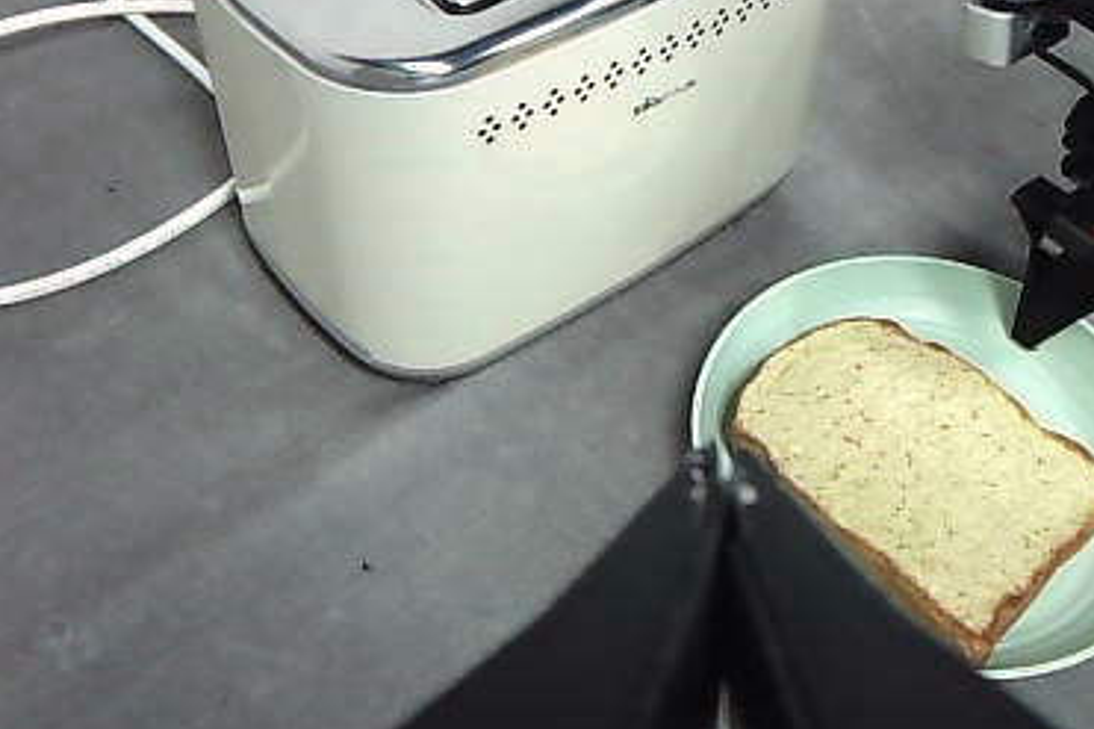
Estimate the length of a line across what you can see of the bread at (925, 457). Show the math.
Actual size ~ 13.8 cm
Edge pixels: (795, 340), (1052, 570)
Apparent size = sqrt((1052 - 795)**2 + (570 - 340)**2) = 345 px
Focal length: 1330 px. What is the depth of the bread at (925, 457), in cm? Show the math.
Distance = focal length * actual size / apparent size = 1330 * 13.8 / 345 = 53.2 cm
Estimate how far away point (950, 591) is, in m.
0.491
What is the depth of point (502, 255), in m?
0.513
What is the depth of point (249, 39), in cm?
45.5
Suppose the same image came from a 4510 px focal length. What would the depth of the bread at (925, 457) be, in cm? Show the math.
Distance = focal length * actual size / apparent size = 4510 * 13.8 / 345 = 180.4 cm
